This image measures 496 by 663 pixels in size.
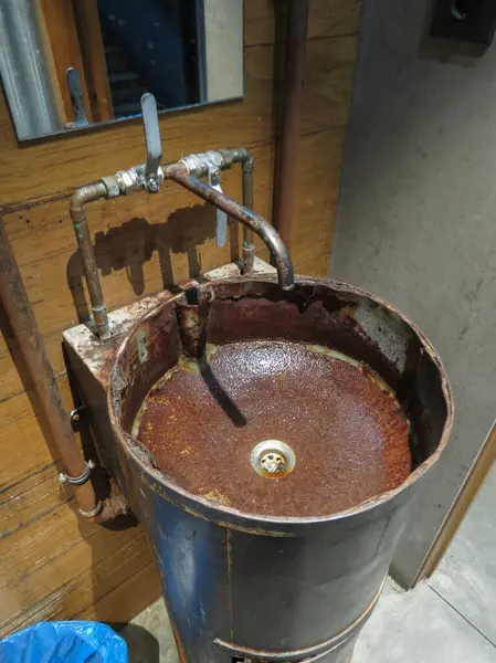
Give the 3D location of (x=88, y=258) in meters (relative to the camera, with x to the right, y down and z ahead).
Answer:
(-0.24, -0.11, 0.74)

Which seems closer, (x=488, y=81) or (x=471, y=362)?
(x=488, y=81)

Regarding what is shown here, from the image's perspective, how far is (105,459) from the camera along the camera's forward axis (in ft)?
3.15

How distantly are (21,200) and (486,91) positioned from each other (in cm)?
76

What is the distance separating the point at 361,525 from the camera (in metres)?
0.55

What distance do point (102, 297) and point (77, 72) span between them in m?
0.32

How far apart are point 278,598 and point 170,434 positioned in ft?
0.97

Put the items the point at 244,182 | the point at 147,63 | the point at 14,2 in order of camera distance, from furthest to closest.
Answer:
the point at 244,182
the point at 147,63
the point at 14,2

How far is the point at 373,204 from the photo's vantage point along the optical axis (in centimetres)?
107

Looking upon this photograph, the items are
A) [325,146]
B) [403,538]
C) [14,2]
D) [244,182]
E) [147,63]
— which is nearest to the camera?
[14,2]

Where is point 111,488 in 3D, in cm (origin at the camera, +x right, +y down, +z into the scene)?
(-31, 36, 110)

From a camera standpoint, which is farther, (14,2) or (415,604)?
(415,604)

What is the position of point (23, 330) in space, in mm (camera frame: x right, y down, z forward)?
(-330, -1, 716)

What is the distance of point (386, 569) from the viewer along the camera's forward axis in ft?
2.41

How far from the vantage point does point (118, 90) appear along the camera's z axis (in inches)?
28.0

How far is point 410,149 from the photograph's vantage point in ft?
3.14

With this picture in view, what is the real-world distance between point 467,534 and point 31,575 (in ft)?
4.41

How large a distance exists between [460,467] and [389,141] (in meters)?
0.77

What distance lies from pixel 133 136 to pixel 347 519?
63 cm

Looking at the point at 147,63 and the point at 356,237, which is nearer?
the point at 147,63

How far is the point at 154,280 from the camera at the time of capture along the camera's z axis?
0.92 meters

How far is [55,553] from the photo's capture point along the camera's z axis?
3.63ft

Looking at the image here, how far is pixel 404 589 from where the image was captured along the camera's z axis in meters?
1.50
